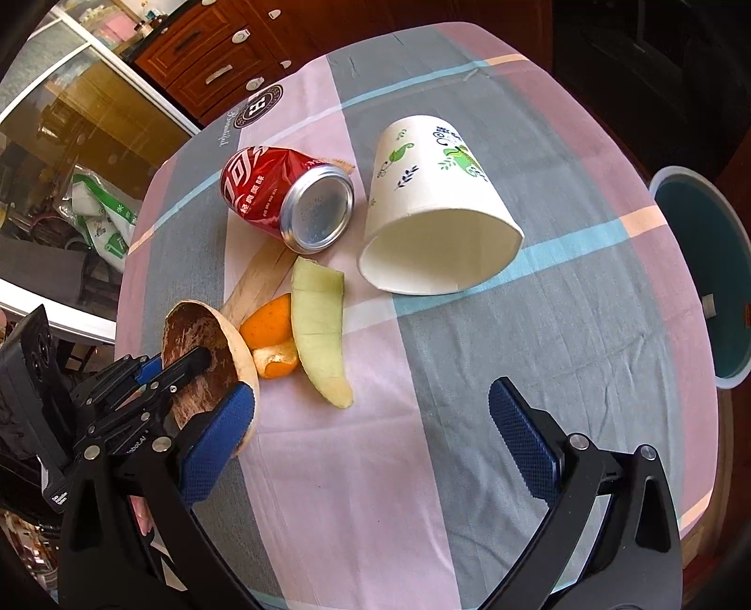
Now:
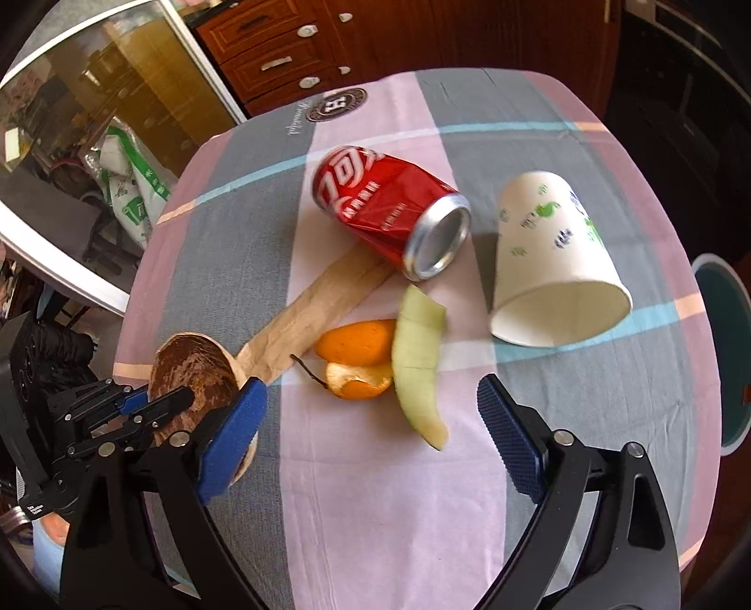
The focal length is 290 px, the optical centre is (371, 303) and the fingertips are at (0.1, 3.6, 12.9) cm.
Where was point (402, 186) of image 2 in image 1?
[280, 172]
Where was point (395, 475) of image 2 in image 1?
[320, 438]
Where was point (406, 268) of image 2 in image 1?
[288, 243]
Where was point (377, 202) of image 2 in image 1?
[262, 193]
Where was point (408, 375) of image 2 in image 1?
[308, 342]
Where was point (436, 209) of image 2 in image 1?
[300, 184]
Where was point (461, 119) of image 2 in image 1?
[365, 89]
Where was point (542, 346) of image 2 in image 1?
[446, 292]
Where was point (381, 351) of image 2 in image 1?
[286, 325]
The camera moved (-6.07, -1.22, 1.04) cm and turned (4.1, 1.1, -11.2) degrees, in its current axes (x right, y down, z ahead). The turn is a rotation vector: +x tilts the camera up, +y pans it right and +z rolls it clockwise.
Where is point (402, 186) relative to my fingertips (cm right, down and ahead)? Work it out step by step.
Same point in image 1: (280, 172)
Lens distortion: too large to triangulate
Depth by eye ~ 14.6 cm
Right of the camera ~ 1.7 cm
Down from the camera ~ -6.2 cm
Offset = (right, down, depth) - fingertips = (1.7, -6.2, 14.6) - (0.1, 3.6, 12.9) = (1.6, -9.8, 1.7) cm
Between the fingers? no
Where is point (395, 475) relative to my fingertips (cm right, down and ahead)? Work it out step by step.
Same point in image 1: (320, 438)
Lens distortion: too large to triangulate
Depth by eye ~ 13.7 cm
Right of the camera ~ 1.3 cm
Down from the camera ~ 9.4 cm
Offset = (right, down, depth) - fingertips = (1.3, 9.4, 13.7) - (0.1, 3.6, 12.9) = (1.2, 5.8, 0.8) cm
Between the fingers? no
